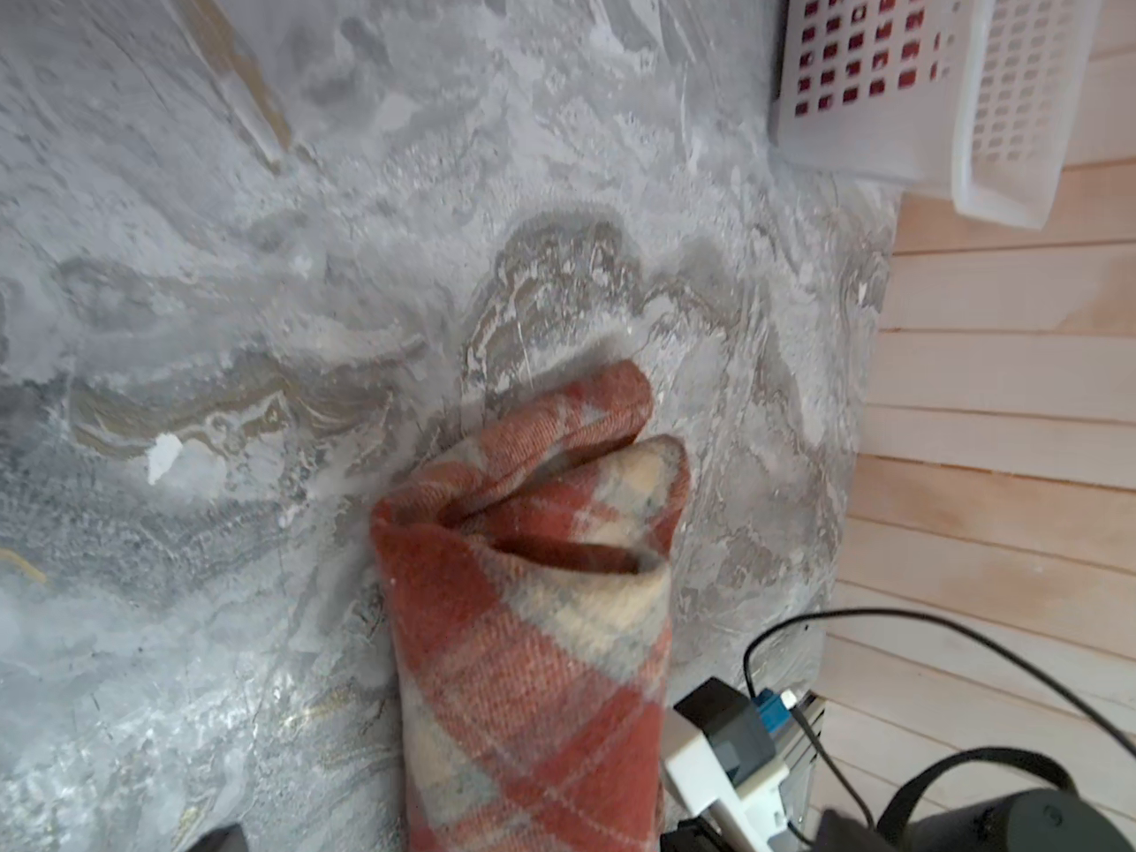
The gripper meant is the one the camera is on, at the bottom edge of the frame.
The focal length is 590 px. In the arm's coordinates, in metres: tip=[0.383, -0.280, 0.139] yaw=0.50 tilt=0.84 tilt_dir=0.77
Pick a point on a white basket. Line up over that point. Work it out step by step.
White basket: at (930, 64)
Going straight down, the gripper lands at: (228, 619)
Gap right in the image ~ 0.276 m
Gap up in the image ~ 0.181 m
Image right, in the arm's axes = (cos(yaw), sin(yaw)) = (cos(0.50), sin(0.50)) = (0.878, 0.479)
Image up, in the arm's axes = (-sin(yaw), cos(yaw)) = (-0.479, 0.878)
Move = gap right * image right + gap up * image up = 0.276 * (0.878, 0.479) + 0.181 * (-0.479, 0.878) = (0.156, 0.291) m
New position = tip + move = (0.383, -0.280) + (0.156, 0.291) = (0.539, 0.011) m
Length of the move = sqrt(0.156**2 + 0.291**2) = 0.330 m
Lined up to begin with (within 0.02 m)? 0.330 >= 0.02, so no
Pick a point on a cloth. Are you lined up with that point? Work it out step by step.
Cloth: at (524, 538)
Going straight down, the gripper lands at: (228, 619)
Gap right in the image ~ 0.098 m
Gap up in the image ~ 0.006 m
Image right, in the arm's axes = (cos(yaw), sin(yaw)) = (cos(0.50), sin(0.50)) = (0.878, 0.479)
Image up, in the arm's axes = (-sin(yaw), cos(yaw)) = (-0.479, 0.878)
Move = gap right * image right + gap up * image up = 0.098 * (0.878, 0.479) + 0.006 * (-0.479, 0.878) = (0.083, 0.052) m
New position = tip + move = (0.383, -0.280) + (0.083, 0.052) = (0.466, -0.228) m
Length of the move = sqrt(0.083**2 + 0.052**2) = 0.098 m
Lined up (within 0.02 m)? 0.098 >= 0.02, so no
